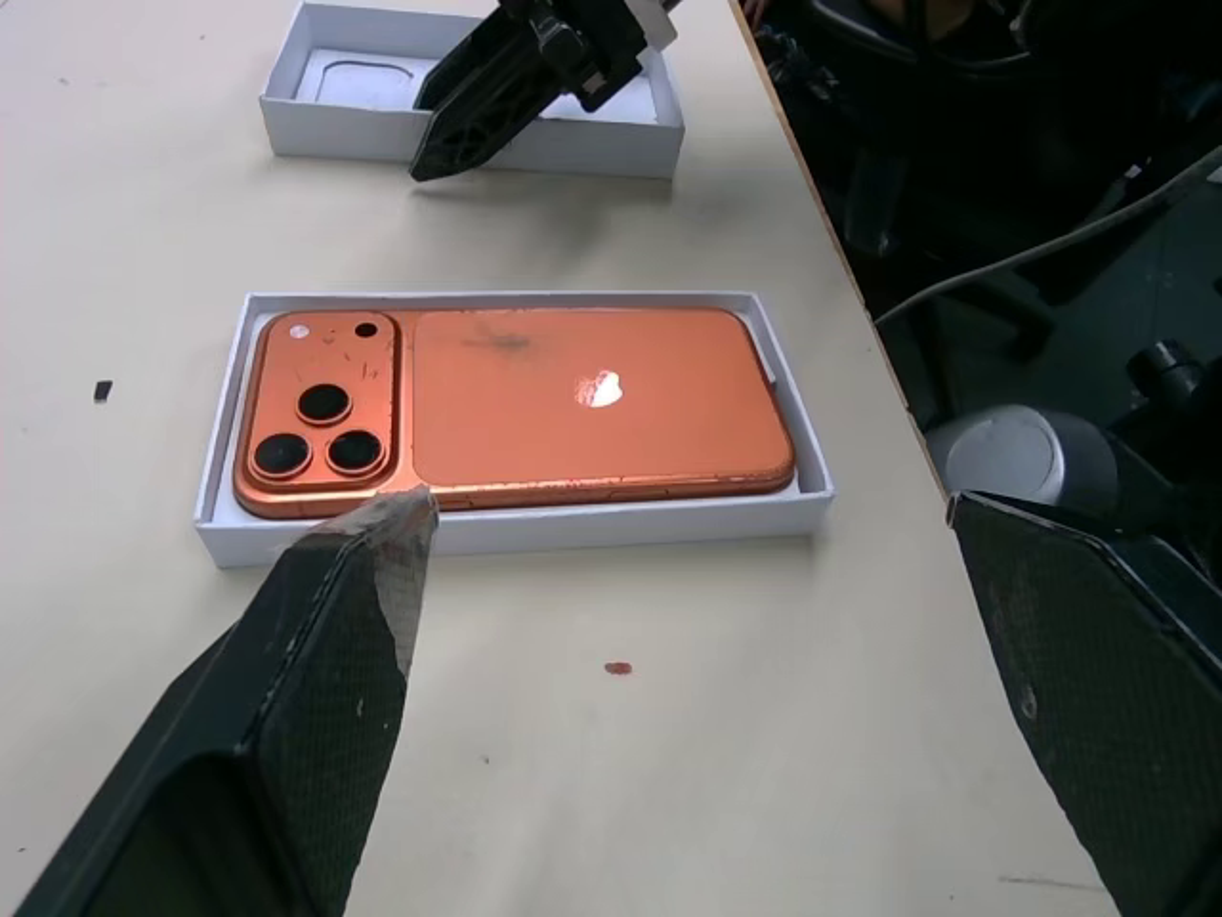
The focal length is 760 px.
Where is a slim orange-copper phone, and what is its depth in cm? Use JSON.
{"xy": [485, 405], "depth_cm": 23.0}
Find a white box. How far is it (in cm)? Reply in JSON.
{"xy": [239, 539], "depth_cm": 19.6}
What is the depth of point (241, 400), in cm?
22.7
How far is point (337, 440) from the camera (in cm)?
21.3
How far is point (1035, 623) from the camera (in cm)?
8.2
